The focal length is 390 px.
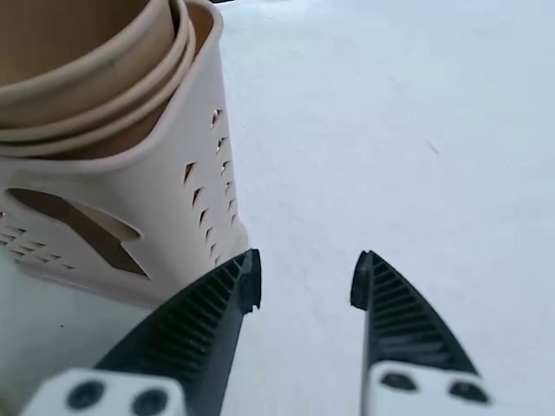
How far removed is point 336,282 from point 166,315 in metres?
0.160

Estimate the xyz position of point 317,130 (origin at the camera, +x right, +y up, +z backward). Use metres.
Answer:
(0.035, 0.056, -0.308)

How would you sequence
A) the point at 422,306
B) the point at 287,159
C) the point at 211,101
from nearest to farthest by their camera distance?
the point at 422,306
the point at 211,101
the point at 287,159

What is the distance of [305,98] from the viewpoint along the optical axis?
1.069ft

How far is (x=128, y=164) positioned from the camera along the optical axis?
0.104 meters

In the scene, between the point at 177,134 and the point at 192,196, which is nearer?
the point at 177,134

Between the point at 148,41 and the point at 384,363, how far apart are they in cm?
9.7

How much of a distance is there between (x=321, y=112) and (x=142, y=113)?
0.749 ft

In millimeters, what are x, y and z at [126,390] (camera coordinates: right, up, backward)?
(-27, -35, -74)

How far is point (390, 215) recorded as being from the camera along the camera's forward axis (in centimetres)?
26.8

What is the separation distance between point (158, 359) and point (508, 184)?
0.275m

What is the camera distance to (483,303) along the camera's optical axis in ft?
0.775

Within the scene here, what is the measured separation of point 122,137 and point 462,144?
0.265 metres

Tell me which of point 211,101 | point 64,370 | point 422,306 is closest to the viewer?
point 422,306

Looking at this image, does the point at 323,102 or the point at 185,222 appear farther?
the point at 323,102

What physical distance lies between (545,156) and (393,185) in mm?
116

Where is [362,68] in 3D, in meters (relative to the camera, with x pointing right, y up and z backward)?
(0.078, 0.116, -0.341)

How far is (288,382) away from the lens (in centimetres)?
21.7

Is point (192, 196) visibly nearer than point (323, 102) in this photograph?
Yes

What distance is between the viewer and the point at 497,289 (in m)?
0.240

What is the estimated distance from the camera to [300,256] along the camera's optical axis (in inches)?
10.03

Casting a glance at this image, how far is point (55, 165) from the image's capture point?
0.349ft

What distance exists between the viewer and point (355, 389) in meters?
0.215
